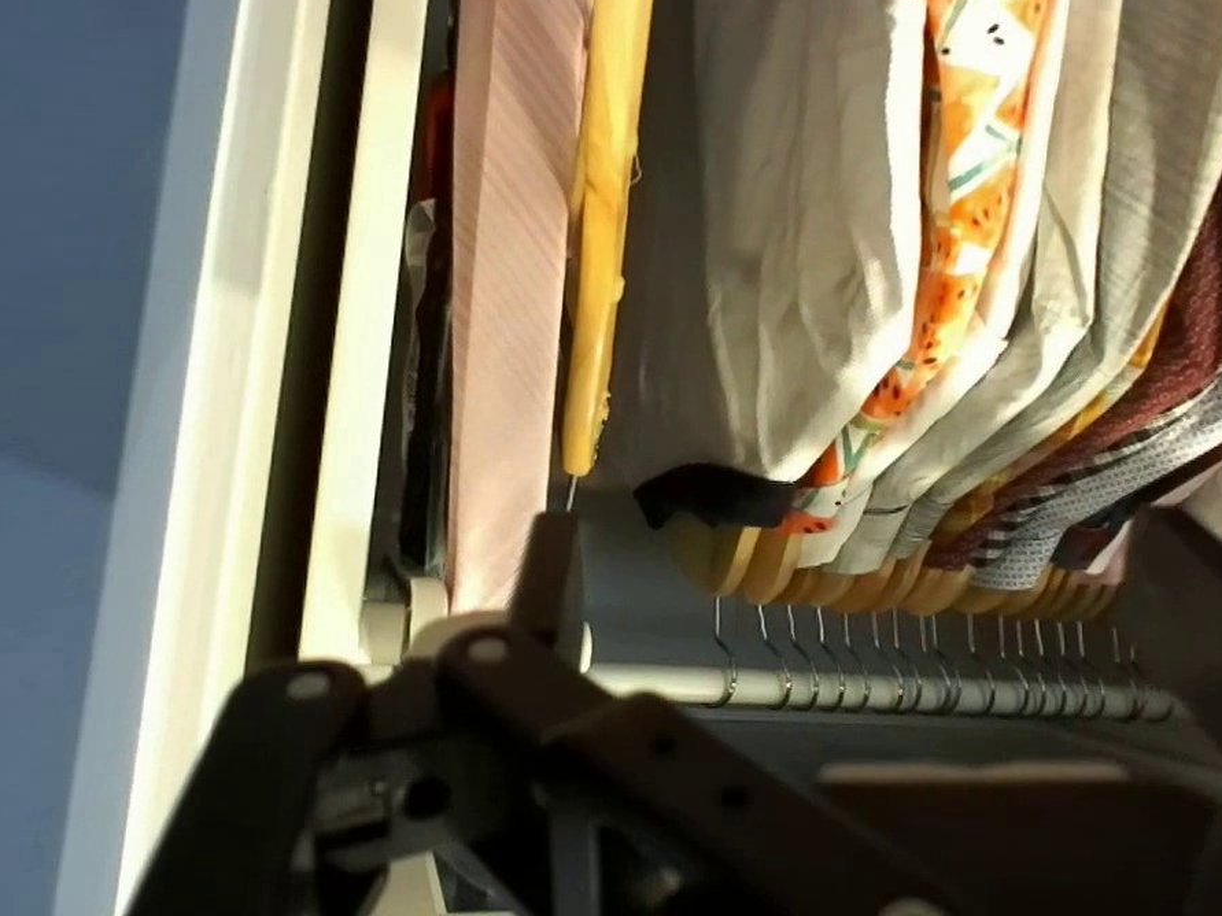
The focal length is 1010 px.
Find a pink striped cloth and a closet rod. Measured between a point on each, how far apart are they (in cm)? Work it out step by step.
Pink striped cloth: pixel (549, 8), depth: about 37.0 cm
Closet rod: pixel (1018, 691), depth: about 73.5 cm
Difference in the image plane: about 46.1 cm
Depth difference = 73.5 - 37.0 = 36.5 cm
Straight-line distance = sqrt(difference in the image plane^2 + depth difference^2) = sqrt(46.1^2 + 36.5^2) = 58.8 cm
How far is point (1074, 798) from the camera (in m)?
0.09
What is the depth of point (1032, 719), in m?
0.75
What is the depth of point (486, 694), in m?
0.11
